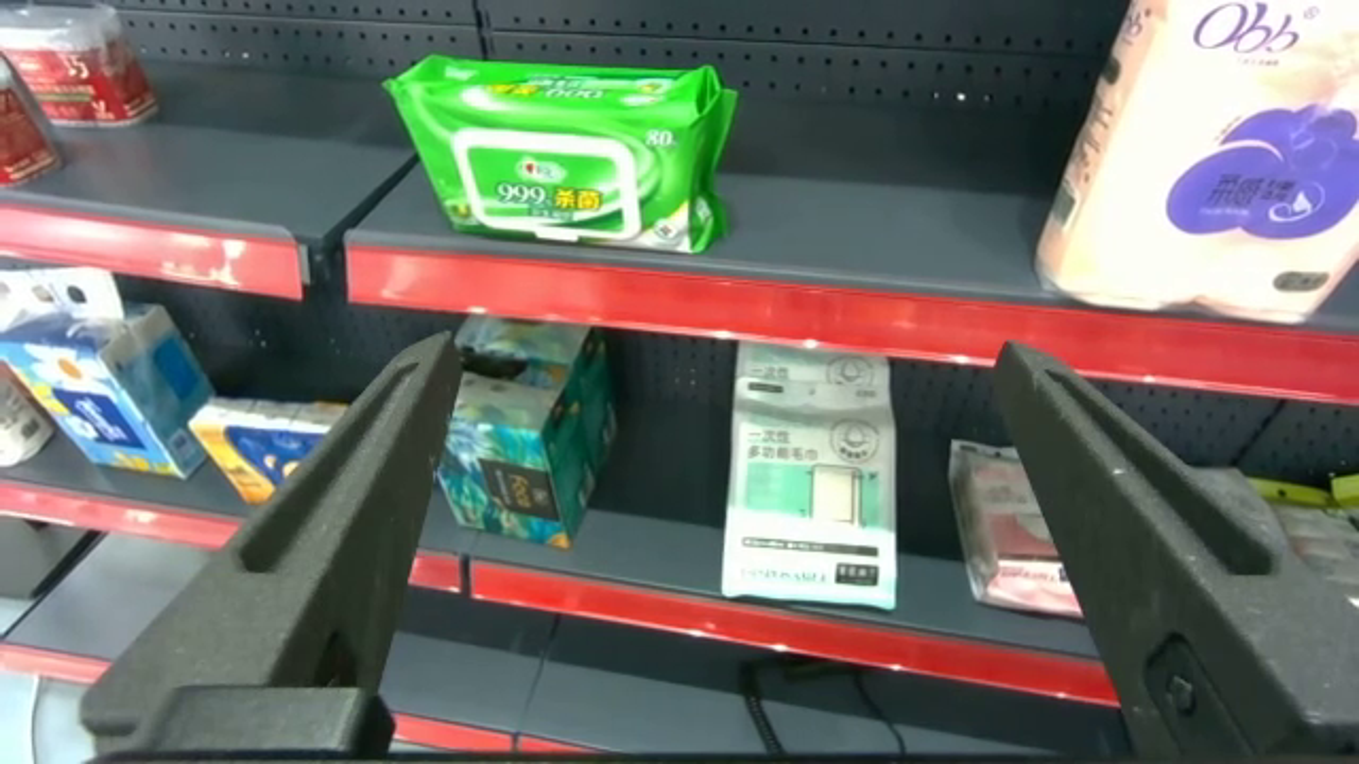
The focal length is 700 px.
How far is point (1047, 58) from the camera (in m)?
0.569
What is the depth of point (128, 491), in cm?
73.2
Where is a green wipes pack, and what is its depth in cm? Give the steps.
Pixel: (565, 155)
Endpoints: (414, 147), (718, 160)
Size in the image = √((718 − 414)² + (160 − 147)²) = 304 px
Actual size ≈ 18.0 cm
Depth = focal length × actual size / size in the image = 700 × 18.0 / 304 = 41.4 cm
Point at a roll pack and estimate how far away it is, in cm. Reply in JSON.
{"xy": [1200, 158], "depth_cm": 34.9}
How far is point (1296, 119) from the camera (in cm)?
33.2
